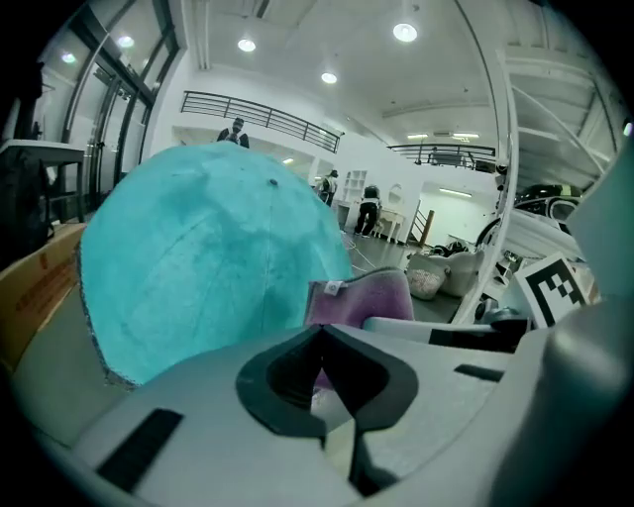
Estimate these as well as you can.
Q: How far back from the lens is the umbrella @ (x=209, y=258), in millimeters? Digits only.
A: 190
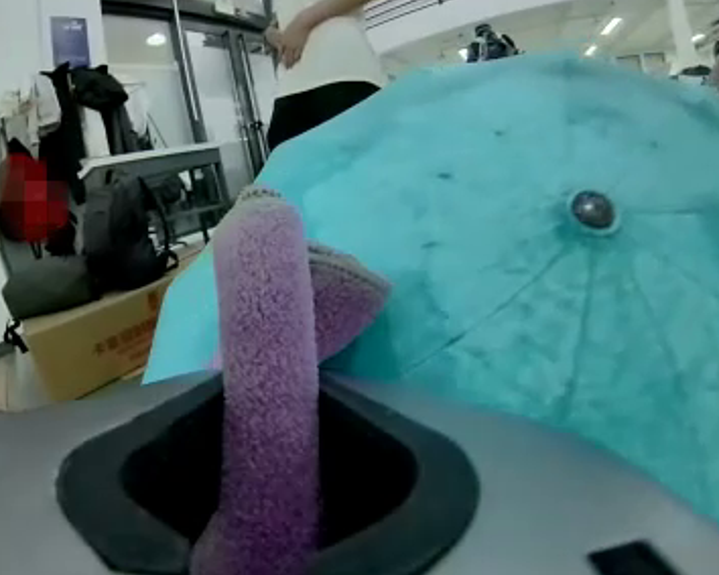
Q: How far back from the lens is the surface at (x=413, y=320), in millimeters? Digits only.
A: 139
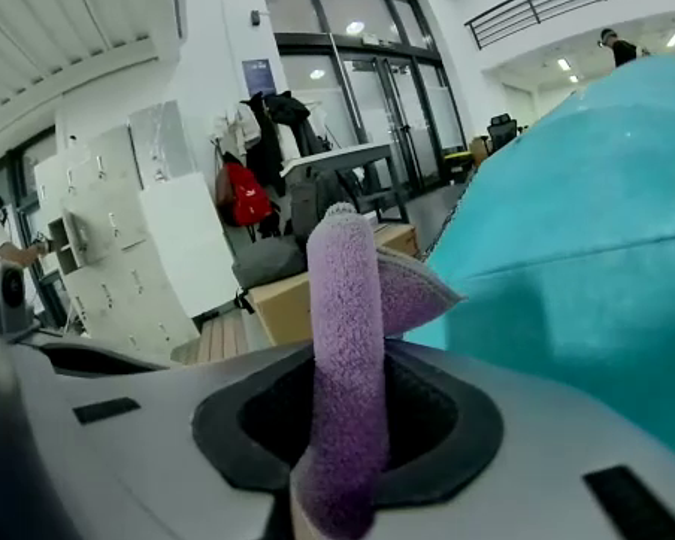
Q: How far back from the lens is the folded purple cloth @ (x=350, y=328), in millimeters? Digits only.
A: 83
